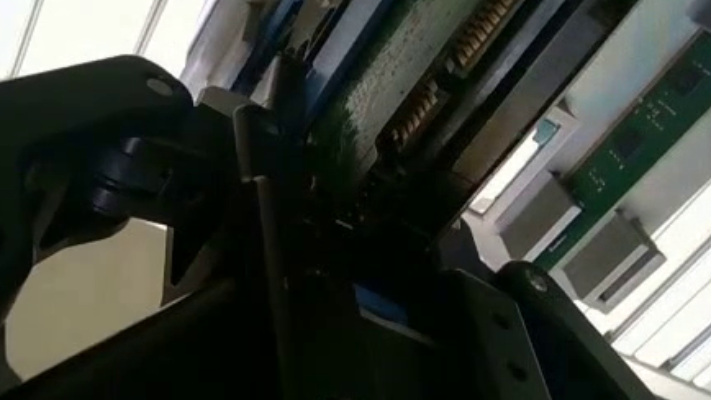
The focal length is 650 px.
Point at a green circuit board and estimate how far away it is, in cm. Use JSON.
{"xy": [705, 71], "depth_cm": 22.2}
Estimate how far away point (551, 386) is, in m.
0.102
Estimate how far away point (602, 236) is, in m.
0.266
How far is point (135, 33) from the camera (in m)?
0.244
